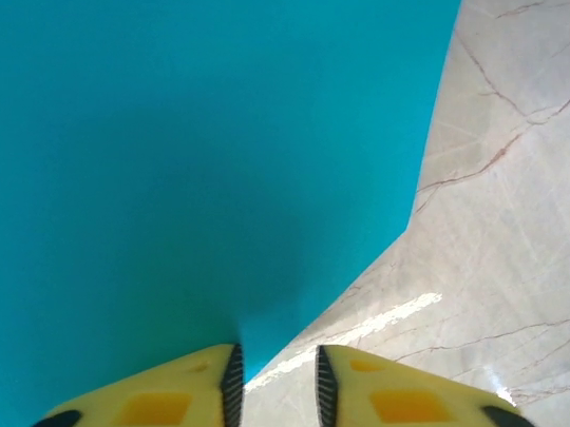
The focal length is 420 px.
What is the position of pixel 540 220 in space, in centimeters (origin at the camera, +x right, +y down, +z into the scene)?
(6.9, 0.2, 11.3)

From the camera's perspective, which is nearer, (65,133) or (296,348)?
(65,133)

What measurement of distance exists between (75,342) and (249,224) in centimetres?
4.0

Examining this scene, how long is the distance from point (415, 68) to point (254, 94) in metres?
0.03

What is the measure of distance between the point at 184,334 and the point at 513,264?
9.1 cm

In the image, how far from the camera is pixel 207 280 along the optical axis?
82 mm

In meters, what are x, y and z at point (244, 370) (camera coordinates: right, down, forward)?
(-0.009, 0.036, 0.095)

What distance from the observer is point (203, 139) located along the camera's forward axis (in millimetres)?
72

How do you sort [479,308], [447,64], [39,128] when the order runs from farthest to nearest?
[479,308] > [447,64] > [39,128]

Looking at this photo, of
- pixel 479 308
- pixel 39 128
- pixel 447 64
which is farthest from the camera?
pixel 479 308

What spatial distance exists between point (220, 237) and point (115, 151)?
0.082 ft

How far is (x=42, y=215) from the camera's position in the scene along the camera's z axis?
0.07m

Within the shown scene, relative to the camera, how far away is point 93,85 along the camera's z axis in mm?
63

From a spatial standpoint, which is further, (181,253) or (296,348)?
(296,348)

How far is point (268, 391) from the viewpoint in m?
0.10

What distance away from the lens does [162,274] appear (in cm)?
7.9

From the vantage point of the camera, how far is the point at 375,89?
80 millimetres

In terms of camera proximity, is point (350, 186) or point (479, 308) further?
point (479, 308)

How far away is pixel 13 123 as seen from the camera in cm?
6.2

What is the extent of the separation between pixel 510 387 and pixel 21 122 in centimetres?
15.8

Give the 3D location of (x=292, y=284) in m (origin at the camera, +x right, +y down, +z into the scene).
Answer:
(0.002, 0.015, 0.091)

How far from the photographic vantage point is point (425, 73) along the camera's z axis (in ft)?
0.27

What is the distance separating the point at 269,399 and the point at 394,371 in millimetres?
43
